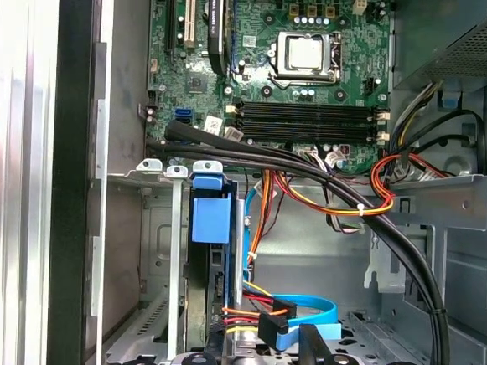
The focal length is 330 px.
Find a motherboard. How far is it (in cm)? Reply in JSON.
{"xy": [282, 71], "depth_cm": 33.1}
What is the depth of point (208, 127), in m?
0.27
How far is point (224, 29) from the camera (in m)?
0.27
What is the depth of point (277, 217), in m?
0.35
